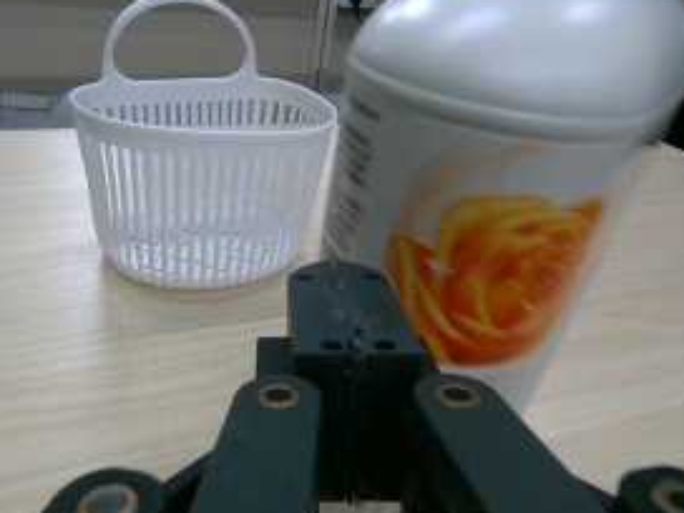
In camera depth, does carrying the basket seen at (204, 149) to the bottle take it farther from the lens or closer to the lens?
closer
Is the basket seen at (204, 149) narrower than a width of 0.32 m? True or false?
true
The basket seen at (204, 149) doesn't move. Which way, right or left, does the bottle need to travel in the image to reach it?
left
